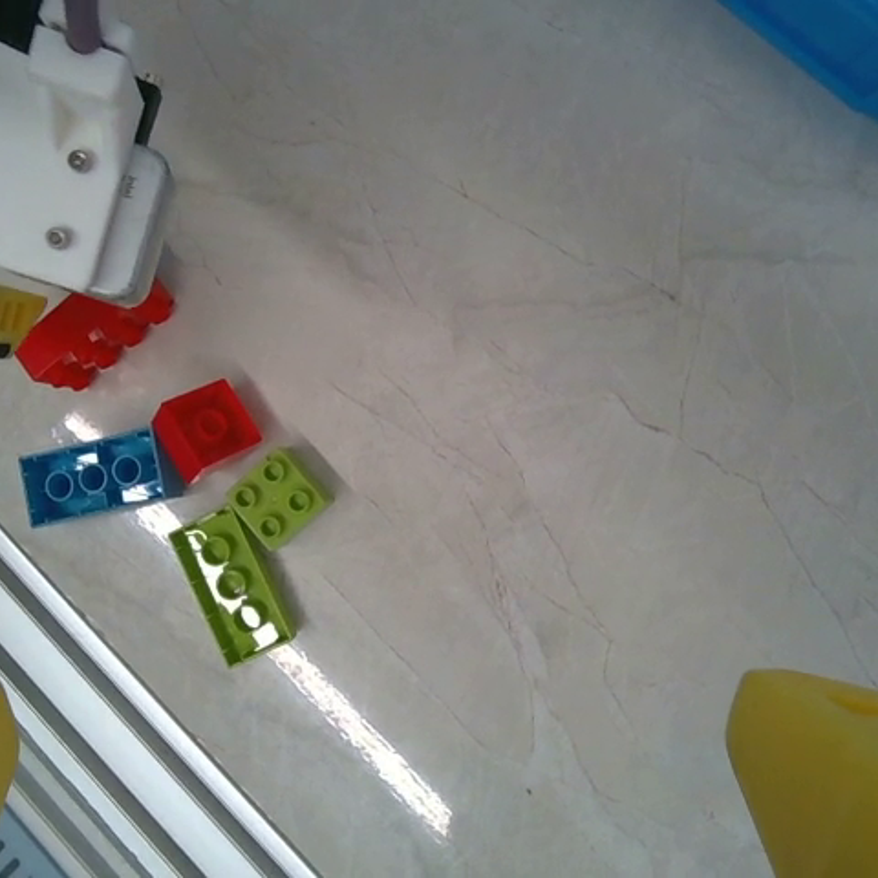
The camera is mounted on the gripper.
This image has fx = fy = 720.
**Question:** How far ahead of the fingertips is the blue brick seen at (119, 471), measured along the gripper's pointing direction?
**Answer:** 20.2 centimetres

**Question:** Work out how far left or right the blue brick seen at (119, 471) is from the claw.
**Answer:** 10.4 centimetres to the left

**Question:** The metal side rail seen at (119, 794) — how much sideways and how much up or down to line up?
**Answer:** 11.1 centimetres to the left; 21.6 centimetres down

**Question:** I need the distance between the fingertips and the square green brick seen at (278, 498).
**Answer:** 20.7 centimetres

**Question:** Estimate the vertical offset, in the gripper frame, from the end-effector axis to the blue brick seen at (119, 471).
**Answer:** 7.5 centimetres down

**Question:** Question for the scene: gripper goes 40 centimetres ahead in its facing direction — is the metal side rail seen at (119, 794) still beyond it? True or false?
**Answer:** False

